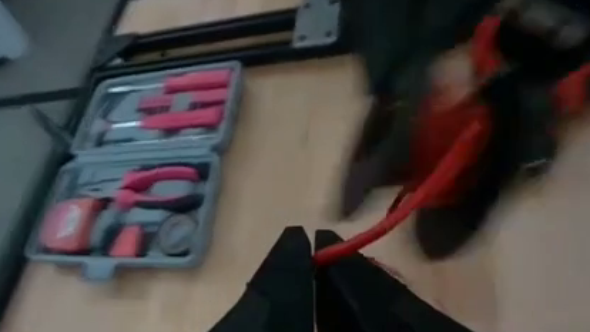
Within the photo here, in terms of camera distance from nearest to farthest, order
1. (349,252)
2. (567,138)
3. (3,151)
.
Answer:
(349,252), (567,138), (3,151)

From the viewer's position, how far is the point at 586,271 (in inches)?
13.40

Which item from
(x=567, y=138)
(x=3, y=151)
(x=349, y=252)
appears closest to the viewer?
(x=349, y=252)

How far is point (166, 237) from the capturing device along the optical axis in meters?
0.438

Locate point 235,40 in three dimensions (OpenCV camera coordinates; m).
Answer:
(-0.077, -0.162, 0.595)

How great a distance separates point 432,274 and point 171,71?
385 millimetres

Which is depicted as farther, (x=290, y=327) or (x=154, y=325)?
(x=154, y=325)

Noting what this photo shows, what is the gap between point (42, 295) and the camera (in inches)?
18.33

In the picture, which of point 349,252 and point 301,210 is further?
point 301,210

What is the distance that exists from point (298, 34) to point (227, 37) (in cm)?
10.7

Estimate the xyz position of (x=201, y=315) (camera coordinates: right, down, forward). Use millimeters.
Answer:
(-83, 133, 405)

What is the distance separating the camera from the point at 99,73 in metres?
0.616

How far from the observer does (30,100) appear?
205.4 cm

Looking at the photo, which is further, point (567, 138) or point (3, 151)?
point (3, 151)

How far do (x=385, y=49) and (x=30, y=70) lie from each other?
8.034 feet

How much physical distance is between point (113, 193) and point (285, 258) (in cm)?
44.5

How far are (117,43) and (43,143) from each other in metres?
1.460

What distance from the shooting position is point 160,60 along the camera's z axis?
59.3 centimetres

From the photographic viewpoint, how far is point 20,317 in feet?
1.504

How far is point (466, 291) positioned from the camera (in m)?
0.355

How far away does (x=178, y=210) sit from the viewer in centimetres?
45.5

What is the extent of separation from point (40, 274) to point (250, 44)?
0.354 m

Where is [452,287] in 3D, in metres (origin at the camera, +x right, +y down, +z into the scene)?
(0.121, 0.094, 0.360)
